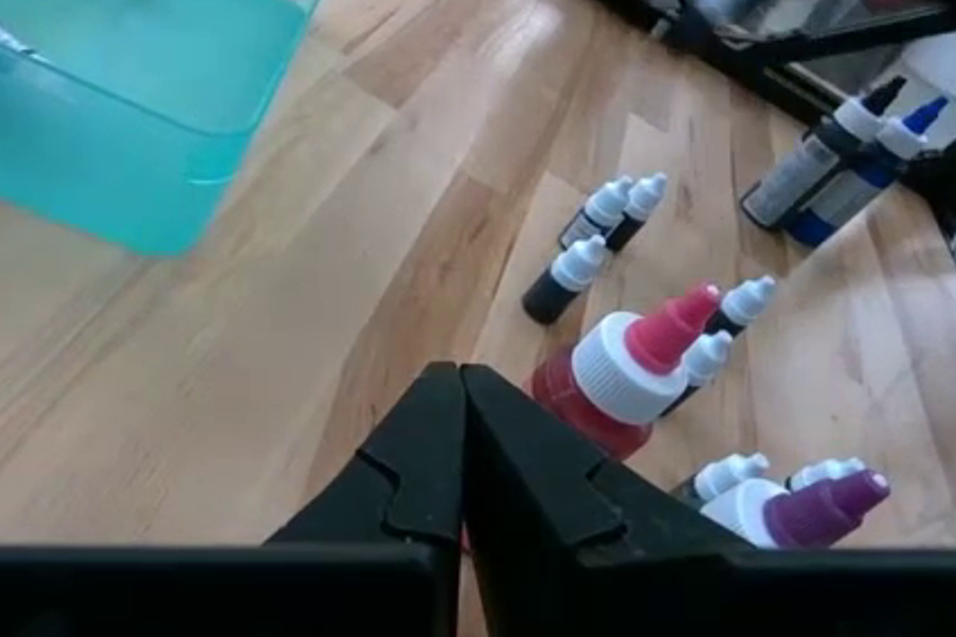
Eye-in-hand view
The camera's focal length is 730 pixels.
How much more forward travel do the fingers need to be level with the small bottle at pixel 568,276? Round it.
20 cm
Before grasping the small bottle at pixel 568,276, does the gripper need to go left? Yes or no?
No
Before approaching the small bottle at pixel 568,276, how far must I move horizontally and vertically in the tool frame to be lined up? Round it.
Right by 6 cm, then down by 5 cm
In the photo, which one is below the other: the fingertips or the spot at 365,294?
The fingertips
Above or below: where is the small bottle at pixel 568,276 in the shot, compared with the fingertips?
Above
